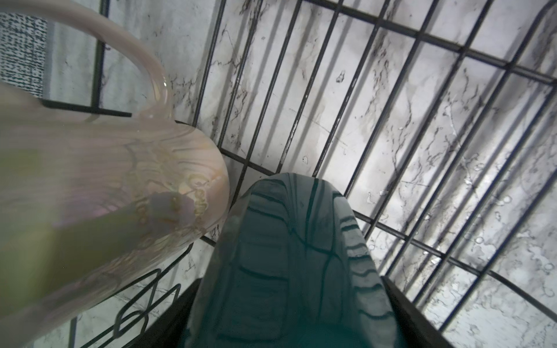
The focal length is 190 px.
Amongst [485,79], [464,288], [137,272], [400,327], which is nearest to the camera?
[400,327]

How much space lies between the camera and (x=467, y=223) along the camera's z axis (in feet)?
0.466

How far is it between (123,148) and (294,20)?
13.0cm

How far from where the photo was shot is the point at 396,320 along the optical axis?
0.065 m

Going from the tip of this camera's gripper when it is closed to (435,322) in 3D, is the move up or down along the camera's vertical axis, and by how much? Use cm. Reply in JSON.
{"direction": "down", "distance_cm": 6.3}

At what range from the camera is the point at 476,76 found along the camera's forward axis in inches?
4.87

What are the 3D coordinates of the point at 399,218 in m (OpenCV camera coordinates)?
(0.089, 0.030, 0.150)

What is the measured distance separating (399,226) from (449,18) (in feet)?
0.436

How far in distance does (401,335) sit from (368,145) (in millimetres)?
109

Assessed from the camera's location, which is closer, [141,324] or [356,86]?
[356,86]

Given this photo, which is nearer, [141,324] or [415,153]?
[415,153]

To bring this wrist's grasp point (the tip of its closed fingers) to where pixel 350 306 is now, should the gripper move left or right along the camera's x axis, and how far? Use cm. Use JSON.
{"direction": "right", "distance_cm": 2.0}

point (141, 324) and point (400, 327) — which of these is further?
point (141, 324)

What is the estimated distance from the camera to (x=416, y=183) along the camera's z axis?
0.143 meters

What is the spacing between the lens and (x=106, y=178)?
0.247ft

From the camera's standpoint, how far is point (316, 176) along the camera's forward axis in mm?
156

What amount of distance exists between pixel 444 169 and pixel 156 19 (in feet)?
0.800

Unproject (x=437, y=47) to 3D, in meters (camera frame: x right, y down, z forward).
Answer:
(0.098, -0.078, 0.124)

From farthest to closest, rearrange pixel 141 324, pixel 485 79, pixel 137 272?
pixel 141 324
pixel 485 79
pixel 137 272

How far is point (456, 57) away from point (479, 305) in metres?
0.174

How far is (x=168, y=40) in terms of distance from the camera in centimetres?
15.6

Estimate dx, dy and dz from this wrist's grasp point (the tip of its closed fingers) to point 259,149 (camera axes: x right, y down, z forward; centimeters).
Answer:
(-2.0, -7.2, 6.4)

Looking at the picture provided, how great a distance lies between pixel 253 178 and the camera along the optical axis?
166 millimetres

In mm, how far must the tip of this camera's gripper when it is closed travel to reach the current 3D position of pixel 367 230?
90

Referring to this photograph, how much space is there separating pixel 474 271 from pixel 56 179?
244mm

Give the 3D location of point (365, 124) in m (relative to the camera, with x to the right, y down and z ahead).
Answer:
(0.059, -0.036, 0.141)

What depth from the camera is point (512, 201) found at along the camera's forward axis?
0.440 feet
